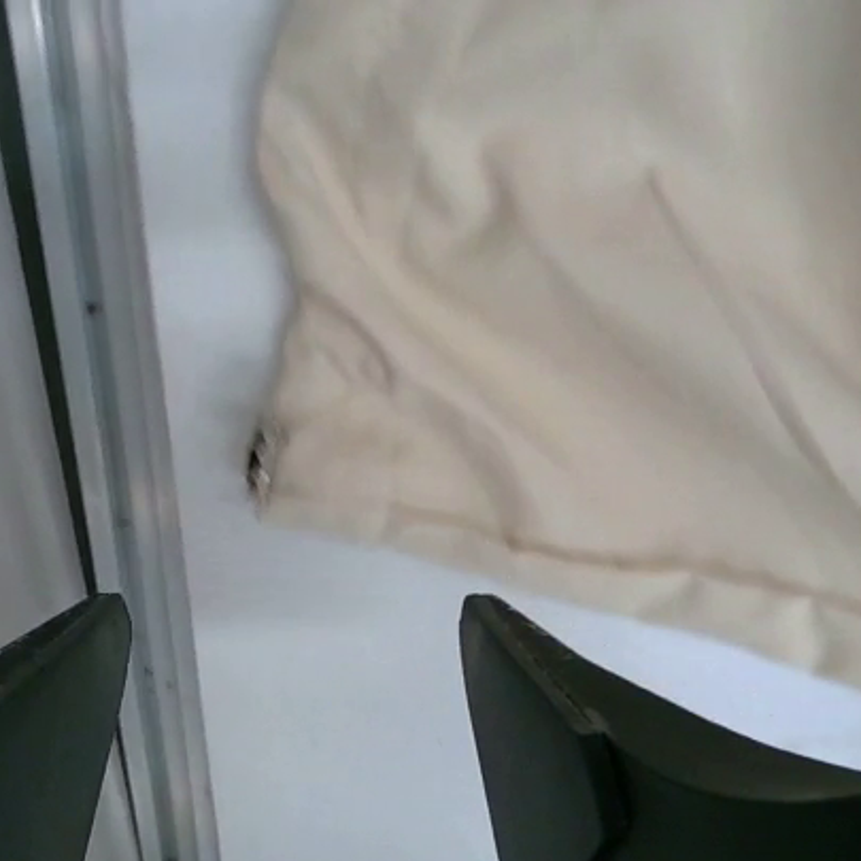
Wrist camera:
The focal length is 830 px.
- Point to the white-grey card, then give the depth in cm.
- The camera can't see the white-grey card from here.
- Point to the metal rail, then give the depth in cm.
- <109, 426>, 28.3cm
